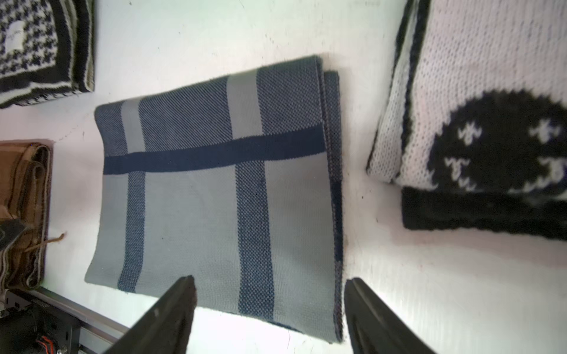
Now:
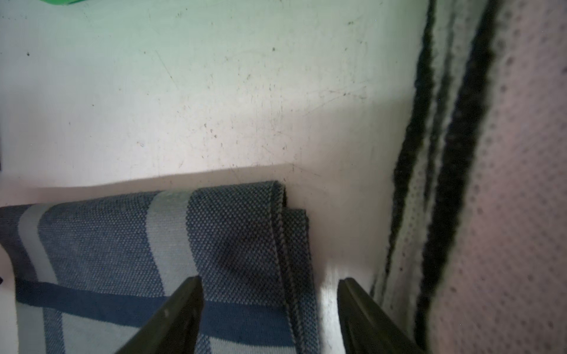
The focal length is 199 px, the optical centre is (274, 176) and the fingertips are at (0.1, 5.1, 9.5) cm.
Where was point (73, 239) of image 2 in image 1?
[167, 107]
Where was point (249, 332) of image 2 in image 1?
[294, 149]
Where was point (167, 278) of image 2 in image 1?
[236, 125]
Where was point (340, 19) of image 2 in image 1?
out of view
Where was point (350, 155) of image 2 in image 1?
[368, 41]
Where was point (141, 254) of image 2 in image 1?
[220, 109]
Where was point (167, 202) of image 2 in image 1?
[241, 73]
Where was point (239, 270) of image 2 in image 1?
[292, 106]
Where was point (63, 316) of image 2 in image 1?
[146, 174]
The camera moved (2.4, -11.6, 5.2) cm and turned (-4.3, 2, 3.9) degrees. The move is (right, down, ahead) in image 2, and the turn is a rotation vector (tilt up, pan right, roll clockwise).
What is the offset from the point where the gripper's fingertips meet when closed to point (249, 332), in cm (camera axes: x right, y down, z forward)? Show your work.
Match in image 1: (294, 149)
Lens distortion: small
Corrected for the turn = (294, 149) rotated by (4.3, -2, -3.9) degrees = (285, 133)
Disparity in y = 133 - 332 = -199 px
Pixels from centre = 133 - 176 = -43 px
Depth = (focal length * move down - pixels from centre * move ahead) / disparity = (199 * (-11.6) - (-43) * 5.2) / (-199) = (-2308.4 - (-223.6)) / (-199) = -2084.8 / (-199) = 10.5 cm
Right of the camera ~ -1.3 cm
Down from the camera ~ 7.7 cm
Offset = (right, down, depth) - fingertips = (-1.3, 7.7, 10.5) - (0.1, 5.1, 9.5) = (-1.4, 2.6, 1.0) cm
Is that point where the fingertips would close? no
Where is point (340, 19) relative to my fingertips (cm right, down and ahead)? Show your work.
Match in image 1: out of view, so can't triangulate
Estimated depth ~ 11.2 cm
Right of the camera ~ 3.7 cm
Down from the camera ~ -8.3 cm
Offset = (right, down, depth) - fingertips = (3.7, -8.3, 11.2) - (0.1, 5.1, 9.5) = (3.6, -13.4, 1.7) cm
Is that point where the fingertips would close? no
